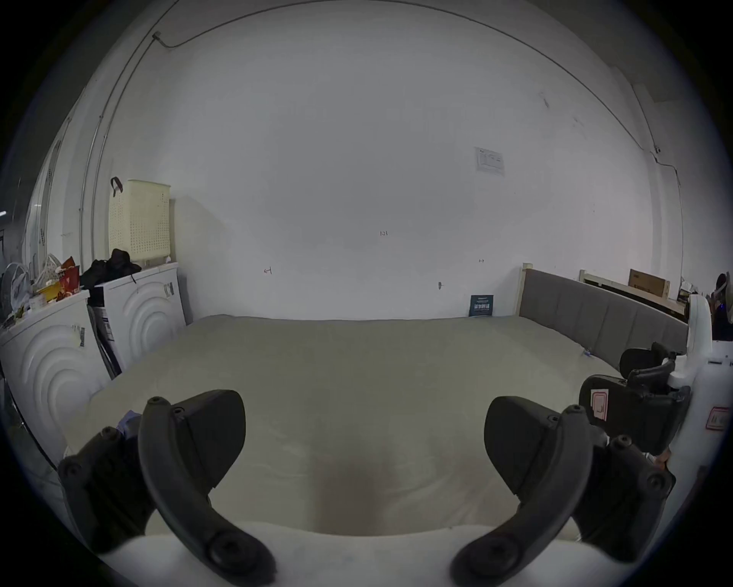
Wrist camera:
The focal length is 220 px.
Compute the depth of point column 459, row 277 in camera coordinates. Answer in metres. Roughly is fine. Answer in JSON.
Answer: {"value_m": 1.20}
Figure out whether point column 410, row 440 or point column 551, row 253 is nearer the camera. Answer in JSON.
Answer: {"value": "point column 410, row 440"}
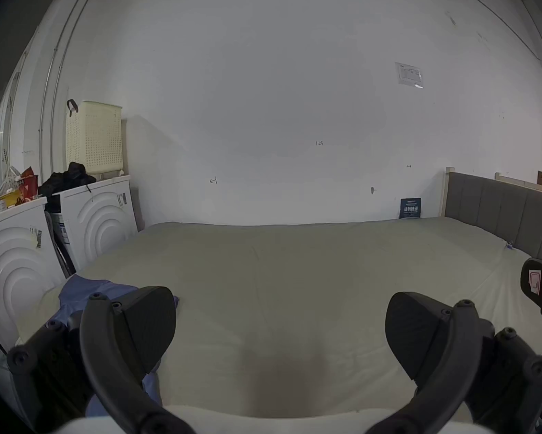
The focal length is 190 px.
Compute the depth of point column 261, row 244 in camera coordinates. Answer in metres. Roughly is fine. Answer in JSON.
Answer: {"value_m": 0.87}
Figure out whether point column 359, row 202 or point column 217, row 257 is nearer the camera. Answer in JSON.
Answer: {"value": "point column 217, row 257"}
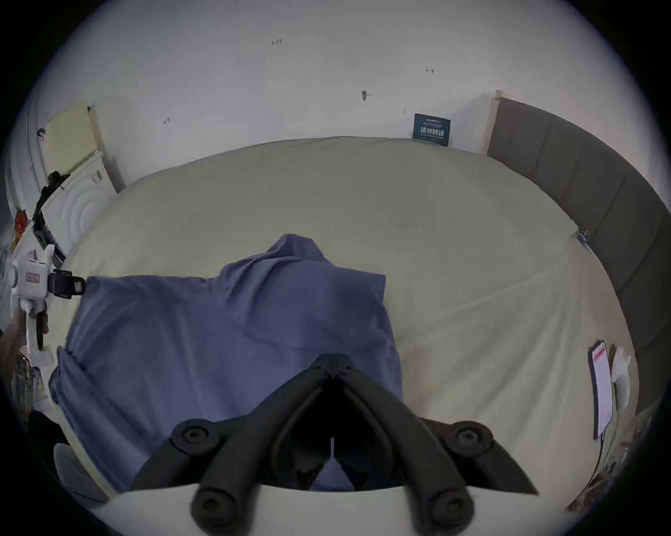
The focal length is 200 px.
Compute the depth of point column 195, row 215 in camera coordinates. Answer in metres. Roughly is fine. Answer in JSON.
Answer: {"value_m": 0.33}
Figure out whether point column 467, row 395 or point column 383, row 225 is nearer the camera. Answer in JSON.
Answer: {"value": "point column 467, row 395"}
